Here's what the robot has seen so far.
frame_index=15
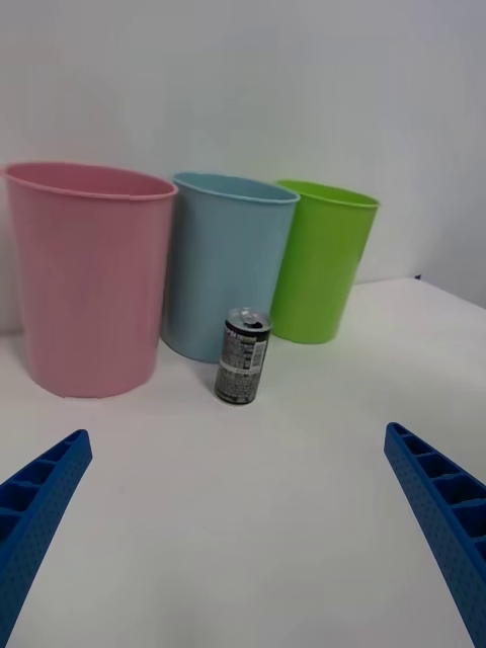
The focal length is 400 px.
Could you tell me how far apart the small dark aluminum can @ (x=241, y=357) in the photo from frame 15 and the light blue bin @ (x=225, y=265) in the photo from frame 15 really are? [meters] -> The distance is about 0.115 m.
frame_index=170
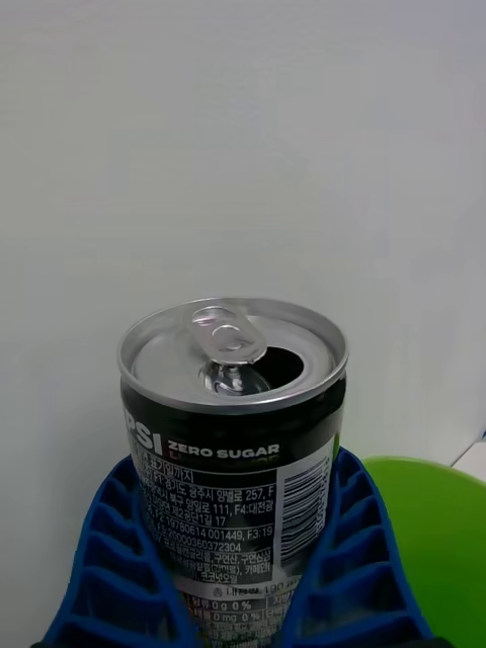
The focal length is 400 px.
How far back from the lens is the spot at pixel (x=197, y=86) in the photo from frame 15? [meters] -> It's about 0.509 m away.
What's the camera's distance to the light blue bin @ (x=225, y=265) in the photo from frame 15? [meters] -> Close to 0.475 m.
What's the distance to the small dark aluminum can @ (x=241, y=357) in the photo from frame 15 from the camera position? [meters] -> Close to 0.436 m.
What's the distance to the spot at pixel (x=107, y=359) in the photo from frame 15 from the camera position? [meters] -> I'd say 0.419 m.
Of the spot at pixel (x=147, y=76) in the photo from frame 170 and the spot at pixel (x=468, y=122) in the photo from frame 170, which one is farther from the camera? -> The spot at pixel (x=468, y=122) in the photo from frame 170 is farther.
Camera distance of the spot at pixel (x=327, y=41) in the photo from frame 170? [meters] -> Estimated at 0.210 m.
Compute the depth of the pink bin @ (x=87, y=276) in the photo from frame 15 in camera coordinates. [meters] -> 0.370 m or so.
